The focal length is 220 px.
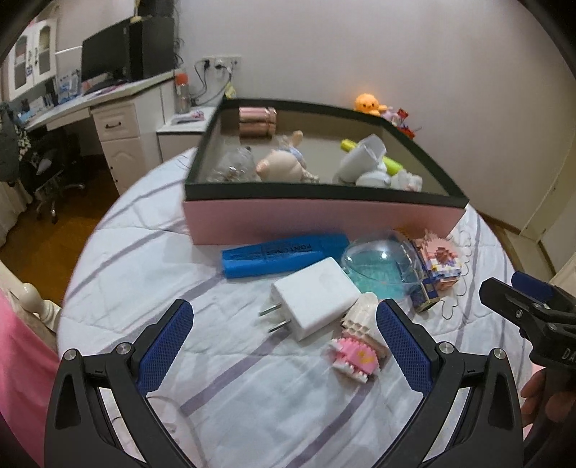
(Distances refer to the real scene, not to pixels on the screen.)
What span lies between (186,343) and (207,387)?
0.03 m

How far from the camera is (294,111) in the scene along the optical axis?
304 millimetres

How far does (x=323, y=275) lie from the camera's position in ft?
0.47

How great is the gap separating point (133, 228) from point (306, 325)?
0.17 metres

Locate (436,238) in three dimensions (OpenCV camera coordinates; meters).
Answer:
(0.153, 0.002, 0.182)

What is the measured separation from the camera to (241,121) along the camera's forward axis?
27.0 centimetres

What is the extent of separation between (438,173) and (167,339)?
1.004ft

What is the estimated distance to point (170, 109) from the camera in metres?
0.99

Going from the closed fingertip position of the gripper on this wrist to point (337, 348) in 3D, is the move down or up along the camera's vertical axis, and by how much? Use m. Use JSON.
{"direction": "down", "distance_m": 0.031}

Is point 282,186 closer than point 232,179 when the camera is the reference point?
Yes

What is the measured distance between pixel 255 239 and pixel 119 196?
1.50 meters

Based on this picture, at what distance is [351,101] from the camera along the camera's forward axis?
1.10 metres

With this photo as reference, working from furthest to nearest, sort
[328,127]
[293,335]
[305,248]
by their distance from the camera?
1. [328,127]
2. [305,248]
3. [293,335]

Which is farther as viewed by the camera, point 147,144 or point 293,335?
point 147,144

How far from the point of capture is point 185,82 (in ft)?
3.14

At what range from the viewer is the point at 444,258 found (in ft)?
0.56

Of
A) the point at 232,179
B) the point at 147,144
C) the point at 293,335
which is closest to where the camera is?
the point at 293,335

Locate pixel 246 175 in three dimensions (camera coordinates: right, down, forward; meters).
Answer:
(-0.035, -0.059, 0.207)

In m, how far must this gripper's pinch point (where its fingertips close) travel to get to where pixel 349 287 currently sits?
0.04

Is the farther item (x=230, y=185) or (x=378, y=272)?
(x=378, y=272)

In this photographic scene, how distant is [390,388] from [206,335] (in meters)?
0.13

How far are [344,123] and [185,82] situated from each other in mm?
1146

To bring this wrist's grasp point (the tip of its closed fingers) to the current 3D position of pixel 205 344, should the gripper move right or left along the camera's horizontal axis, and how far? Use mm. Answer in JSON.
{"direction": "left", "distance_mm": 47}

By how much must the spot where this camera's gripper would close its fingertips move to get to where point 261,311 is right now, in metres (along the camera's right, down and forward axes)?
(-0.014, 0.014, 0.010)

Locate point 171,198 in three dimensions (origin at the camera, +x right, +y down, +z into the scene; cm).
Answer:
(-11.1, -3.8, 20.1)

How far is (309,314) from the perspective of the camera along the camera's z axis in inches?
4.89

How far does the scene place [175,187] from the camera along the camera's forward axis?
0.21 meters
